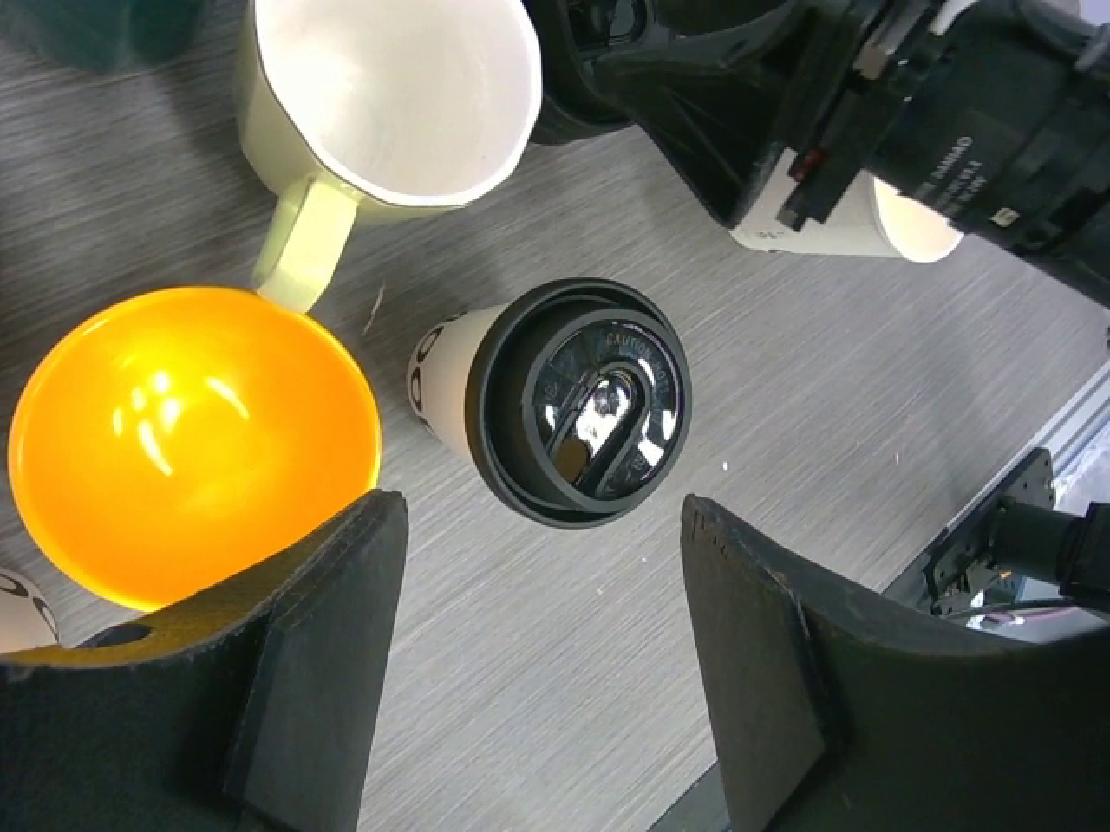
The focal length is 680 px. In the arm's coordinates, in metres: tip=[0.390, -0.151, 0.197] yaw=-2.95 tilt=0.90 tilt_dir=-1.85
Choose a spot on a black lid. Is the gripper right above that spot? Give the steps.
Black lid: at (580, 377)
Where the gripper would land: (380, 437)
Offset right in the image ≈ 0.048 m
Offset up in the image ≈ 0.024 m
Image right, in the arm's axes = (cos(yaw), sin(yaw)) = (cos(-2.95), sin(-2.95)) = (-0.982, -0.190)
Image up, in the arm's axes = (-sin(yaw), cos(yaw)) = (0.190, -0.982)
Move = offset right × image right + offset up × image up = 0.048 × (-0.982, -0.190) + 0.024 × (0.190, -0.982) = (-0.043, -0.033) m
Goal = tip + move = (0.390, -0.151) + (-0.043, -0.033) = (0.347, -0.184) m
Length of the move = √((-0.043)² + (-0.033)²) = 0.054 m
Lined up (within 0.02 m)? 0.054 ≥ 0.02, so no
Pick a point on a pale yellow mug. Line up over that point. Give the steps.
Pale yellow mug: at (387, 111)
Where the gripper would land: (380, 437)
Offset right in the image ≈ 0.016 m
Offset up in the image ≈ 0.131 m
Image right, in the arm's axes = (cos(yaw), sin(yaw)) = (cos(-2.95), sin(-2.95)) = (-0.982, -0.190)
Image up, in the arm's axes = (-sin(yaw), cos(yaw)) = (0.190, -0.982)
Move = offset right × image right + offset up × image up = 0.016 × (-0.982, -0.190) + 0.131 × (0.190, -0.982) = (0.009, -0.132) m
Goal = tip + move = (0.390, -0.151) + (0.009, -0.132) = (0.399, -0.283) m
Length of the move = √(0.009² + (-0.132)²) = 0.132 m
Lined up before moving (within 0.02 m)? 0.132 ≥ 0.02, so no
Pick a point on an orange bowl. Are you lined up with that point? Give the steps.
Orange bowl: at (198, 425)
Where the gripper would land: (380, 437)
Offset right in the image ≈ -0.059 m
Offset up in the image ≈ 0.004 m
Image right, in the arm's axes = (cos(yaw), sin(yaw)) = (cos(-2.95), sin(-2.95)) = (-0.982, -0.190)
Image up, in the arm's axes = (-sin(yaw), cos(yaw)) = (0.190, -0.982)
Move = offset right × image right + offset up × image up = -0.059 × (-0.982, -0.190) + 0.004 × (0.190, -0.982) = (0.059, 0.007) m
Goal = tip + move = (0.390, -0.151) + (0.059, 0.007) = (0.449, -0.144) m
Length of the move = √(0.059² + 0.007²) = 0.059 m
Lined up (within 0.02 m)? 0.059 ≥ 0.02, so no
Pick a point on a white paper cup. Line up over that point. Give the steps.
White paper cup: at (873, 224)
Where the gripper would land: (380, 437)
Offset right in the image ≈ 0.225 m
Offset up in the image ≈ 0.093 m
Image right, in the arm's axes = (cos(yaw), sin(yaw)) = (cos(-2.95), sin(-2.95)) = (-0.982, -0.190)
Image up, in the arm's axes = (-sin(yaw), cos(yaw)) = (0.190, -0.982)
Move = offset right × image right + offset up × image up = 0.225 × (-0.982, -0.190) + 0.093 × (0.190, -0.982) = (-0.203, -0.134) m
Goal = tip + move = (0.390, -0.151) + (-0.203, -0.134) = (0.187, -0.285) m
Length of the move = √((-0.203)² + (-0.134)²) = 0.243 m
Lined up before moving (within 0.02 m)? 0.243 ≥ 0.02, so no
